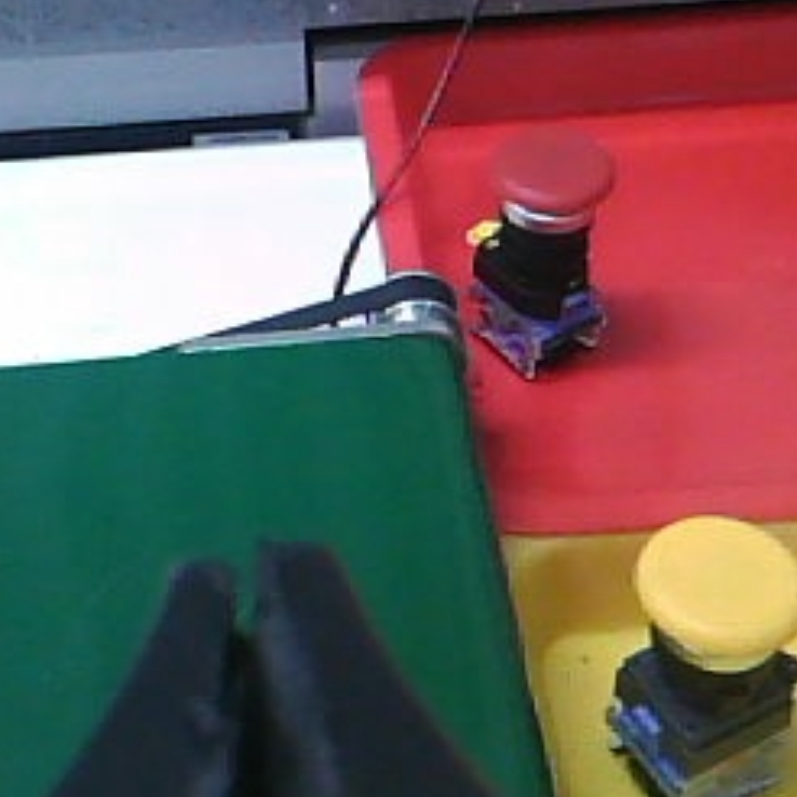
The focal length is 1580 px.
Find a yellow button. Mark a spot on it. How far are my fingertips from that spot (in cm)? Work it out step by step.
Where the fingertips would meet: at (265, 677), depth: about 11.7 cm
Yellow button: at (717, 581), depth: about 35.8 cm
Ahead = object depth - fingertip depth = 35.8 - 11.7 = 24.1 cm
Right of the fingertips: about 10.3 cm
Down from the fingertips: about 4.3 cm
Straight-line distance = sqrt(ahead^2 + right^2 + down^2) = sqrt(24.1^2 + 10.3^2 + 4.3^2) = 26.6 cm
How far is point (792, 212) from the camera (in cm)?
57.1
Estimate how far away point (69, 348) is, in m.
0.546
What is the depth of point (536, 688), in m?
0.425
